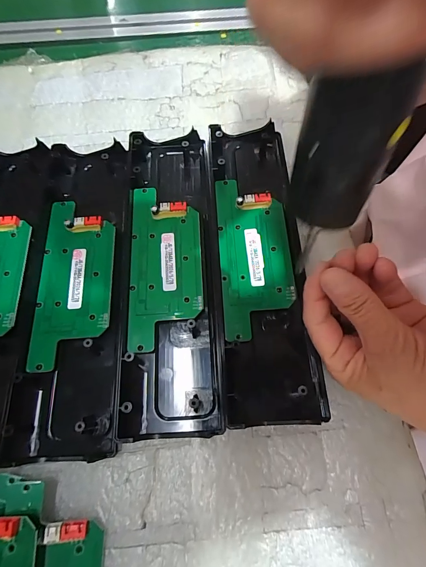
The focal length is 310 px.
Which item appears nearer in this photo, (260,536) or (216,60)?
(260,536)

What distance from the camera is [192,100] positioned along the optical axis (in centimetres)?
31.5

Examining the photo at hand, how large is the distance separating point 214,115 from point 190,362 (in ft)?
0.80

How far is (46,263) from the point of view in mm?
238

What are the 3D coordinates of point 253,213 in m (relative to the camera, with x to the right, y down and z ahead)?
(0.033, -0.058, 0.251)

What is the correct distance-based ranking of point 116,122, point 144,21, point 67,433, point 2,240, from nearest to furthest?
1. point 67,433
2. point 2,240
3. point 116,122
4. point 144,21

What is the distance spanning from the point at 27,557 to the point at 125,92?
37.8 centimetres

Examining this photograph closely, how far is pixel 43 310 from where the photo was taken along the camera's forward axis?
223mm

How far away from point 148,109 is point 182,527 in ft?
1.15

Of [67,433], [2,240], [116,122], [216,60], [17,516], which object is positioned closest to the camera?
[17,516]

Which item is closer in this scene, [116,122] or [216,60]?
[116,122]

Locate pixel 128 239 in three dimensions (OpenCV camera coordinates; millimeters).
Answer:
(-67, -35, 244)

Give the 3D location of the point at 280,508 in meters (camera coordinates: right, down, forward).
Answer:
(0.042, 0.139, 0.188)

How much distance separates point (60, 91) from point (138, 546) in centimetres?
39.6

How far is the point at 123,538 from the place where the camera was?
0.18 m

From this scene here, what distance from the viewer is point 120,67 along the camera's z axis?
330mm

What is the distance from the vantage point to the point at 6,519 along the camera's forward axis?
16.3cm

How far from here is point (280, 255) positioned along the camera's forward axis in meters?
0.24

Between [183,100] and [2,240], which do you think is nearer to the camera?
[2,240]

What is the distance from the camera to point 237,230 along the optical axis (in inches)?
9.71

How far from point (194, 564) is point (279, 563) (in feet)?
0.16

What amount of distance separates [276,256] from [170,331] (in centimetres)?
9.9

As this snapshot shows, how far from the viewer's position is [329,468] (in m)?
0.19
